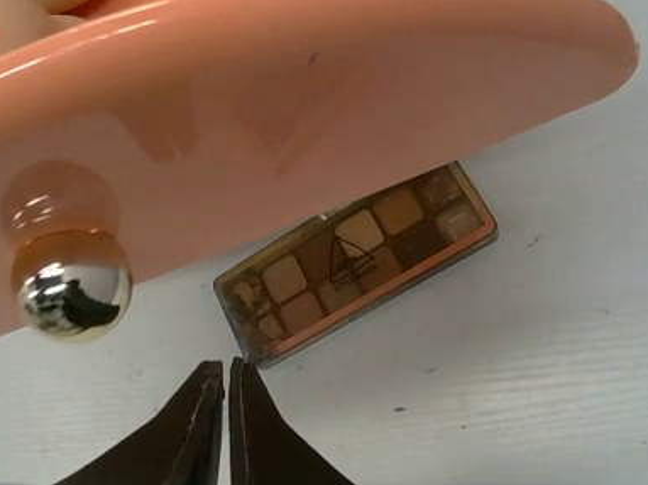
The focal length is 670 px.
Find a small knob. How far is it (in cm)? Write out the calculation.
Pixel: (71, 274)
Endpoints: (12, 285), (131, 285)
Size in the image = 131 - 12 = 119 px
Actual size ~ 2.2 cm
Distance from the camera = focal length * actual size / size in the image = 670 * 2.2 / 119 = 12.4 cm
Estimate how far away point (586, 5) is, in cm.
10.2
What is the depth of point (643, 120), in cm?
27.1
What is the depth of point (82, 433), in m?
0.364
